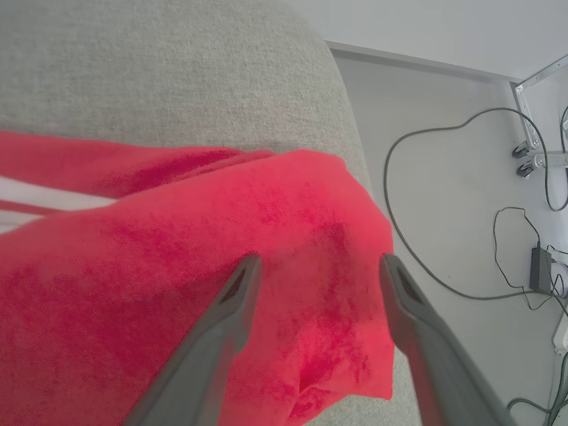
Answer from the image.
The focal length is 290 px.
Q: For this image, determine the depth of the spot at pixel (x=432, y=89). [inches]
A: 25.9 inches
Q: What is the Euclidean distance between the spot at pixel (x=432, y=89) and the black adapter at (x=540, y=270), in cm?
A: 50.9 centimetres
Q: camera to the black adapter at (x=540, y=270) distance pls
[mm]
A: 632 millimetres
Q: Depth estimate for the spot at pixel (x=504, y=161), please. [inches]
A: 26.2 inches
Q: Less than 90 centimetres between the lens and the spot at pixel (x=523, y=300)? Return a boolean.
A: true
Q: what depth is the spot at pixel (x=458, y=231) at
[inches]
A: 22.9 inches
